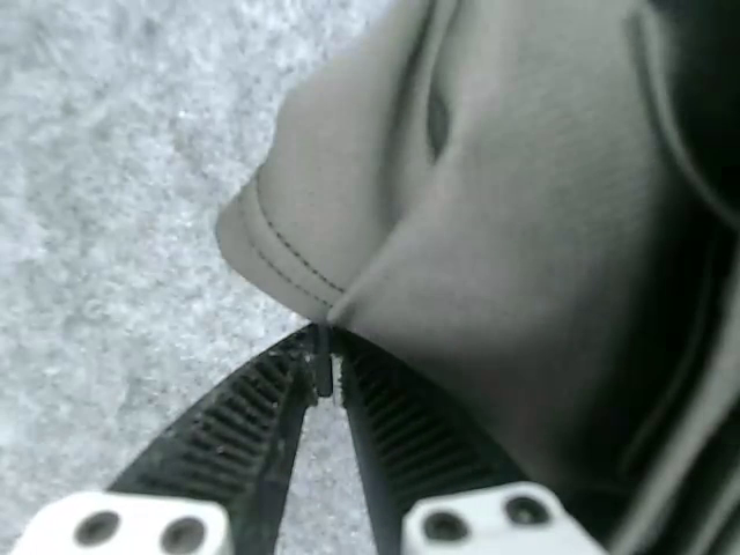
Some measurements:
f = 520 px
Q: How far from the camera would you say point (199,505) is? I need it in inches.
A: Maybe 3 inches.
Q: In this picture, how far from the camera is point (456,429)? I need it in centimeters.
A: Close to 10 centimeters.
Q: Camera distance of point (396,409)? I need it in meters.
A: Roughly 0.10 meters.
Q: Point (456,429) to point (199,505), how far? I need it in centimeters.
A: Somewhere around 5 centimeters.
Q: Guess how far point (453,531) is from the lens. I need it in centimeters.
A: Point (453,531) sits about 7 centimeters away.
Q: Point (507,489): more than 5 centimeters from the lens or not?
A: yes
